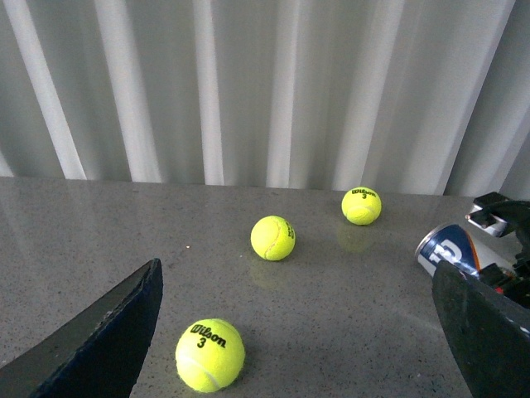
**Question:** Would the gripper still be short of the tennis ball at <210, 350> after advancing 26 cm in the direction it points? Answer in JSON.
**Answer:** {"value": false}

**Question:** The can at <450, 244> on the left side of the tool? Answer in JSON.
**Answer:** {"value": false}

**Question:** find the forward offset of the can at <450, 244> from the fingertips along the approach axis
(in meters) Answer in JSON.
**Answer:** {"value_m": 0.230}

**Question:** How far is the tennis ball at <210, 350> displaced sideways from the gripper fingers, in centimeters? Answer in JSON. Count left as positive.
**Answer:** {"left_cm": 5.9}

